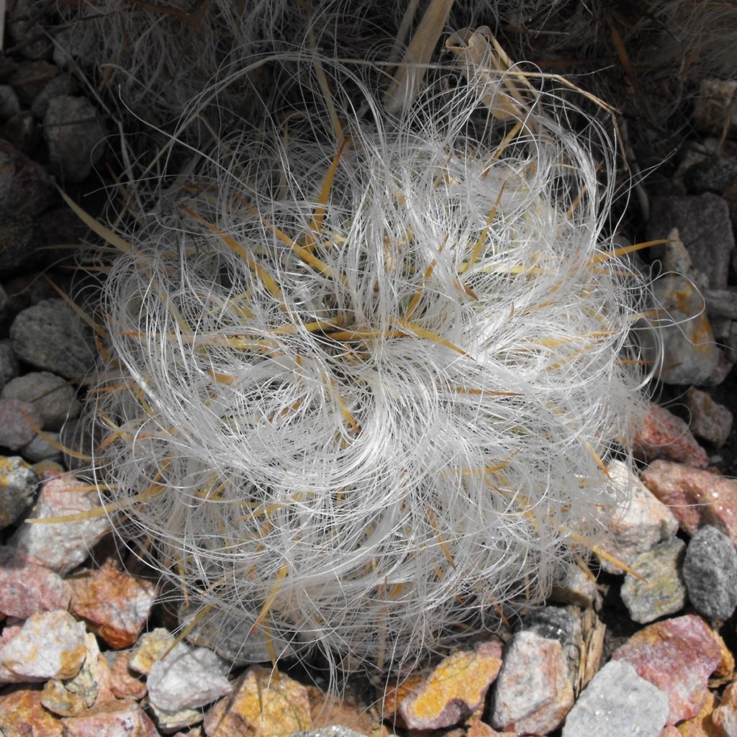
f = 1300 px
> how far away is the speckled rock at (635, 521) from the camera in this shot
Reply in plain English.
The speckled rock at (635, 521) has a depth from the camera of 35.1cm.
